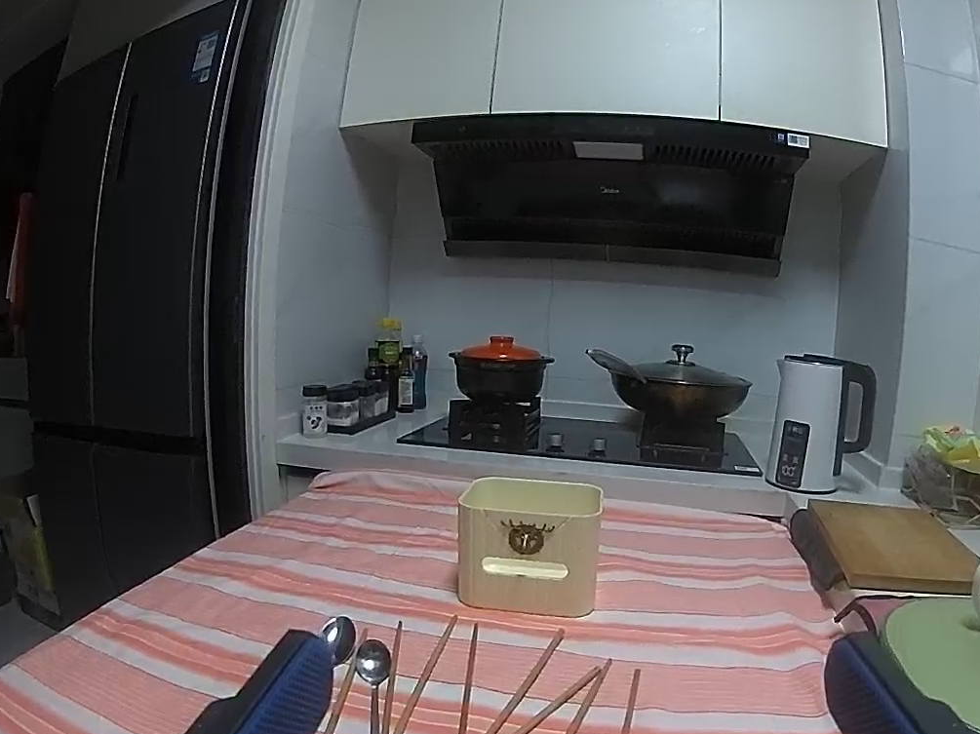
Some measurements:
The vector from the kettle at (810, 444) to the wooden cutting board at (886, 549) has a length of 34.0 centimeters.
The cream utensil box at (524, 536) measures 15.9 centimeters across.
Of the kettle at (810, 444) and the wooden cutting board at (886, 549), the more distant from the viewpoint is the kettle.
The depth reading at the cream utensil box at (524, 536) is 66.1 centimeters.
